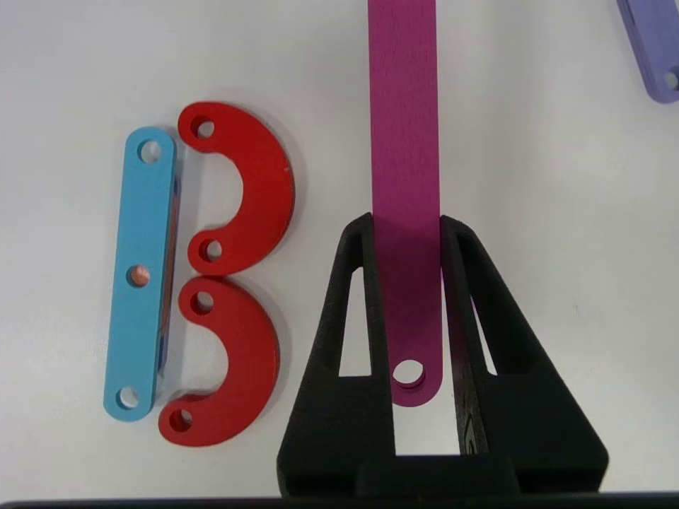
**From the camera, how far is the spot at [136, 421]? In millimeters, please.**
207 mm

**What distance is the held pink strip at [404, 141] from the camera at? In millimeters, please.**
122 mm

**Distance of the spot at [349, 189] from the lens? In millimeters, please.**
196 mm

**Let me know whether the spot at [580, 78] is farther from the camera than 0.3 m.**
no

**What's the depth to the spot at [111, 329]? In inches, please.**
7.6 in

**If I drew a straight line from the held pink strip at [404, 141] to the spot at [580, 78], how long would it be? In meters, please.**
0.117 m

